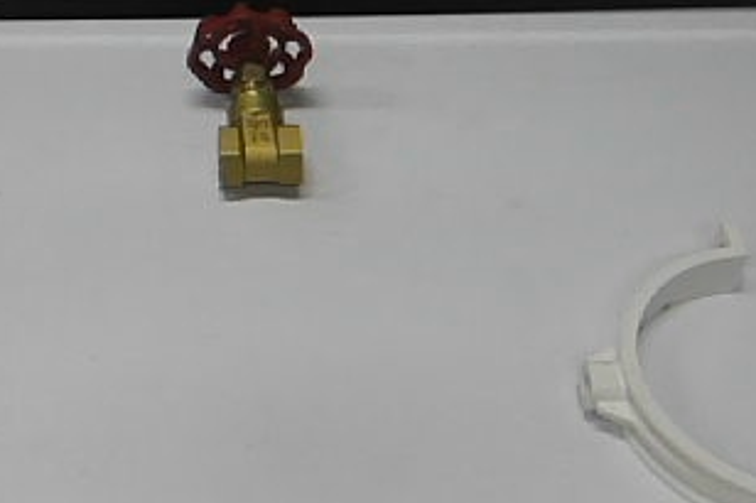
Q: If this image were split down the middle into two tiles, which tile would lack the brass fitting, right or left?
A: right
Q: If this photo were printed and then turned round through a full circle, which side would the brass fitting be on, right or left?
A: left
